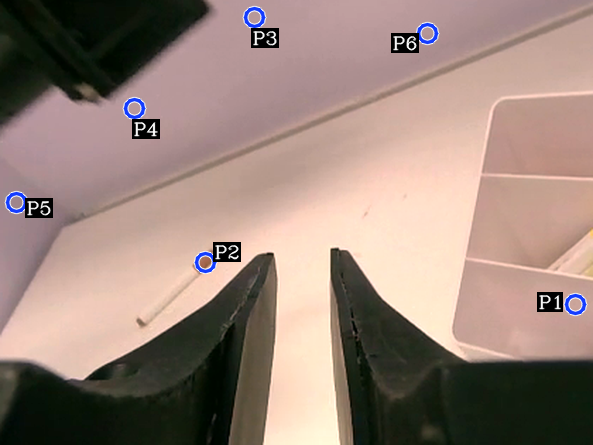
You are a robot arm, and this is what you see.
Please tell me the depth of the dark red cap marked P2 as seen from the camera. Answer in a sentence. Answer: Relative to the camera, the dark red cap marked P2 sits at a depth of 67.2 cm.
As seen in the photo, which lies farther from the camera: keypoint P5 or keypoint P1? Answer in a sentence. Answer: Of keypoint P5 and keypoint P1, the one sitting further away is keypoint P5.
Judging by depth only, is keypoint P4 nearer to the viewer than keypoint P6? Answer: no
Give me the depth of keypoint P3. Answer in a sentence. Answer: The z-distance from the camera to keypoint P3 is 69.5 cm.
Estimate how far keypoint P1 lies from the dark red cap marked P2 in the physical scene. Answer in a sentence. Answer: The distance of the dark red cap marked P2 from keypoint P1 is about 44.9 cm.
